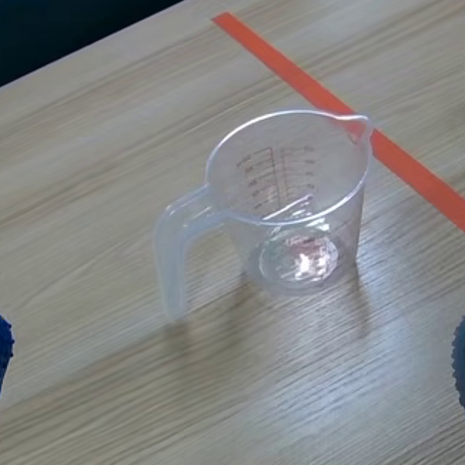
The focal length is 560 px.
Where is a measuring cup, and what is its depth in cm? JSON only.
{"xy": [284, 188], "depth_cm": 37.4}
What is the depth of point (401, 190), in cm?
39.2
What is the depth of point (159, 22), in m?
0.612
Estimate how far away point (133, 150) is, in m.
0.491
